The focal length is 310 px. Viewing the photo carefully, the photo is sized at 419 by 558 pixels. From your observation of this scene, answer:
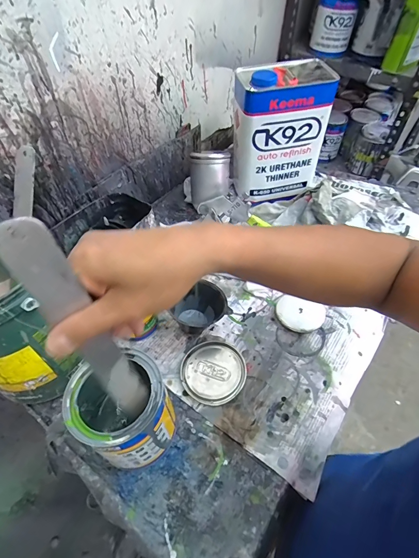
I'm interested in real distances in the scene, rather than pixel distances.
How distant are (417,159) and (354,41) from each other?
1.176 feet

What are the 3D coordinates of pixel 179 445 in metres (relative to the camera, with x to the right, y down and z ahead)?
(-0.041, 0.224, 0.418)

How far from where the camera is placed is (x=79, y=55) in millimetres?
445

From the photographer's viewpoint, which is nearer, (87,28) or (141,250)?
(141,250)

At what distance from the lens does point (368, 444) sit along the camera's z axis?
128.1 cm

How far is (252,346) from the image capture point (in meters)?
0.495

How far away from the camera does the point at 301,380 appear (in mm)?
452

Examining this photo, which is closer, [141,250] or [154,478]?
[141,250]

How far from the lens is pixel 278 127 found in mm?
559

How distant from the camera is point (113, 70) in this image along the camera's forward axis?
502mm

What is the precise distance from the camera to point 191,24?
0.585 m

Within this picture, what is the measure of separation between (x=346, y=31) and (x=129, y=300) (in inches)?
36.66

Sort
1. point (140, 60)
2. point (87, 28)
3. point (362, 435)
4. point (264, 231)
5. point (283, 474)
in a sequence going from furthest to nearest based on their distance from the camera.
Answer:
point (362, 435) → point (140, 60) → point (87, 28) → point (283, 474) → point (264, 231)

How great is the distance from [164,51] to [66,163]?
0.277 m

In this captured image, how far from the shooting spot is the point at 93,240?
0.753 ft

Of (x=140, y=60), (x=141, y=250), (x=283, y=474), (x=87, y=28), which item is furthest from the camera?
(x=140, y=60)

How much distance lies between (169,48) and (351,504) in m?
0.740

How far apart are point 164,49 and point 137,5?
0.086 m

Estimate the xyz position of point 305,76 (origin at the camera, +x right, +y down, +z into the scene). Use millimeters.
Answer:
(173, -368, 562)

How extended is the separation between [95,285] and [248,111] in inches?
18.00

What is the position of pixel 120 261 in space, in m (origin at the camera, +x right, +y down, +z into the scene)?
(-0.063, -0.012, 0.219)

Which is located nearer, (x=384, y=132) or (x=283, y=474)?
(x=283, y=474)

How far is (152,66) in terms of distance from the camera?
0.559 m
